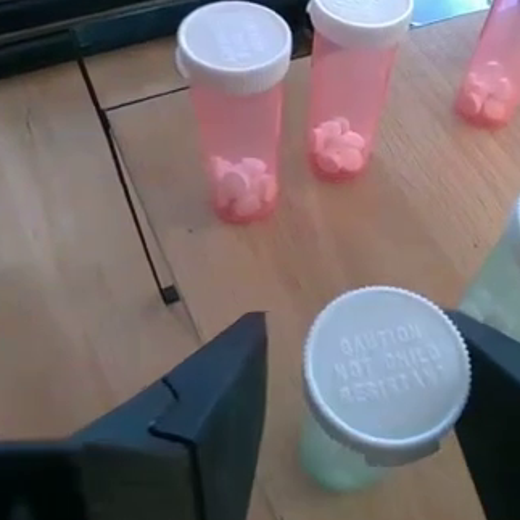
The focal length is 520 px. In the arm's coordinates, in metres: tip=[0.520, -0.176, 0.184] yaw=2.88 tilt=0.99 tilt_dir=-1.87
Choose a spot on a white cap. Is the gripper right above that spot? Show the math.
White cap: pixel (385, 346)
Going straight down, the gripper lands at: (362, 329)
Offset right in the picture ≈ 0.000 m
Offset up in the picture ≈ -0.015 m
Picture right, in the arm's axes = (cos(yaw), sin(yaw)) = (cos(2.88), sin(2.88)) = (-0.966, 0.259)
Picture up, in the arm's axes = (-sin(yaw), cos(yaw)) = (-0.259, -0.966)
Move = offset right * picture right + offset up * picture up = 0.000 * (-0.966, 0.259) + (-0.015) * (-0.259, -0.966) = (0.004, 0.014) m
Target = tip + move = (0.520, -0.176) + (0.004, 0.014) = (0.524, -0.162) m
Distance to move = sqrt(0.004^2 + 0.014^2) = 0.015 m
Lined up (within 0.02 m)? 0.015 < 0.02, so yes
